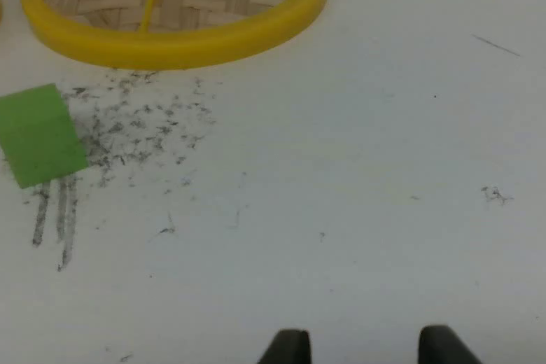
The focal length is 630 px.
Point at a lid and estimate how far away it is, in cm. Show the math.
Position in the image: (176, 10)
Opposite edges: (23, 9), (322, 9)
Size in pixels = 322 - 23 = 299 px
Real size ≈ 20.4 cm
Depth = focal length · real size / size in pixels = 630 · 20.4 / 299 = 43.0 cm
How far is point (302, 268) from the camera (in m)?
0.28
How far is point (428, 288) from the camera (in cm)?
27.5
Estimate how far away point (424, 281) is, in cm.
27.8
